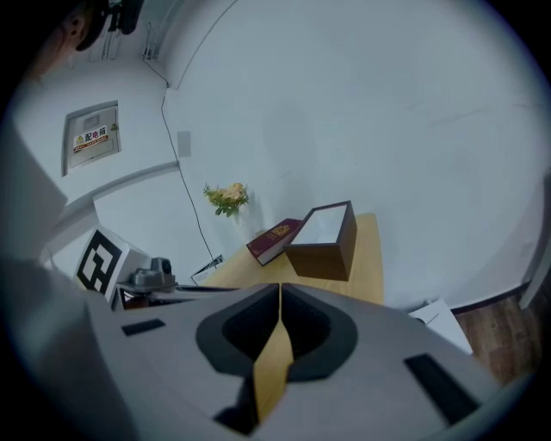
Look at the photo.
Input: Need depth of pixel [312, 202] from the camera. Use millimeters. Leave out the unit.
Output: 488
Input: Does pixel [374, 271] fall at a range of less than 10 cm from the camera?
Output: No.
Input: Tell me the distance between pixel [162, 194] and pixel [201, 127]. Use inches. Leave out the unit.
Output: 20.4
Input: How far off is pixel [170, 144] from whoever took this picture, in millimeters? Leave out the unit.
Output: 703
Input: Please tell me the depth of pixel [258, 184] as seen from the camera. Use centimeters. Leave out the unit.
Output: 59.6
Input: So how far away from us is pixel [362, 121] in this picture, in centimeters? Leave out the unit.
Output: 28.6
